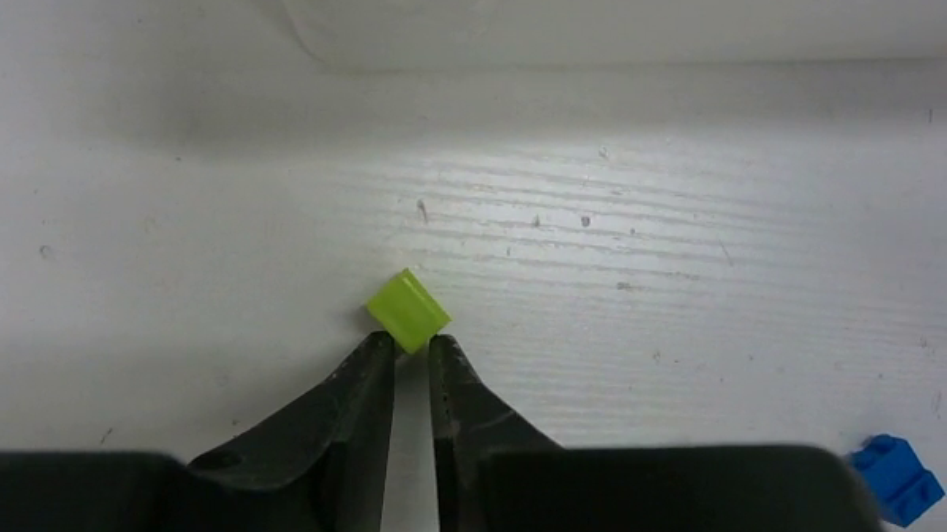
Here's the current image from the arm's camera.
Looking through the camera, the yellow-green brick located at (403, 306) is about 5.8 inches away.
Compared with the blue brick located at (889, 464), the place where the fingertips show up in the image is higher.
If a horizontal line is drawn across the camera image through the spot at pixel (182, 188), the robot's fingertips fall below it.
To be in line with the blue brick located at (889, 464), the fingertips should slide 5.0 inches to the right.
